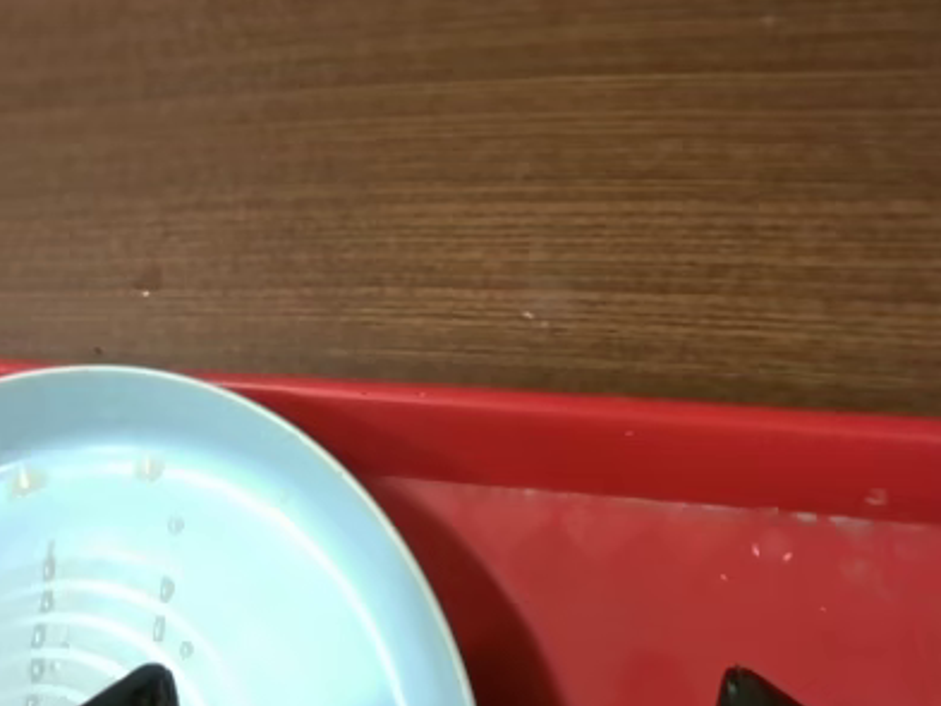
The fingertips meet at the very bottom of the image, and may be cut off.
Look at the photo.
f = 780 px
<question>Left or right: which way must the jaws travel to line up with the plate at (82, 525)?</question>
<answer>left</answer>
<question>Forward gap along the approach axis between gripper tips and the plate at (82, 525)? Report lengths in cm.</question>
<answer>around 7.1 cm</answer>
